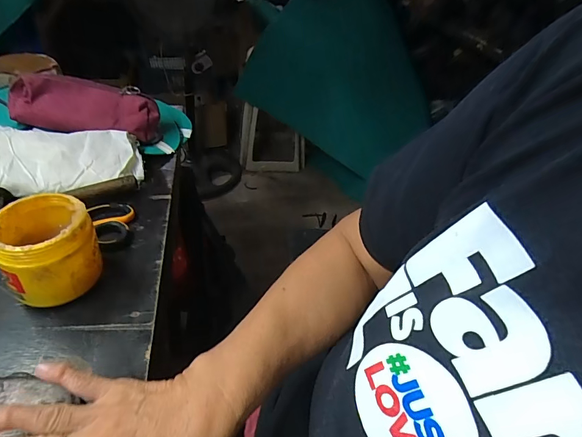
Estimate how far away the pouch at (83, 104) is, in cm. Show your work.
Edge pixels: (8, 96), (160, 117)
Real size ≈ 25.3 cm
Apparent size = √((160 − 8)² + (117 − 96)²) = 153 px
Focal length ≈ 380 px
Depth = focal length × real size / apparent size = 380 × 25.3 / 153 = 62.8 cm
